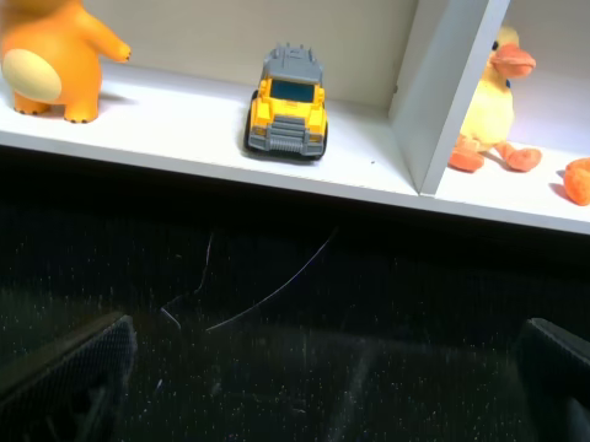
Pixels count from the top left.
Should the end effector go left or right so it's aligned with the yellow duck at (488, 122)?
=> right
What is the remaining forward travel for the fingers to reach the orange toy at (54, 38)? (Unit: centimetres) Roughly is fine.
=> about 23 centimetres
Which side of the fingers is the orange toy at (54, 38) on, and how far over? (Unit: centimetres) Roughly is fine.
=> left: 18 centimetres
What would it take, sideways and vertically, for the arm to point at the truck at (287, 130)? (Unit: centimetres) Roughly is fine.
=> left: 2 centimetres and up: 0 centimetres
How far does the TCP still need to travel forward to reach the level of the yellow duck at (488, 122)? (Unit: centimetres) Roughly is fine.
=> about 31 centimetres
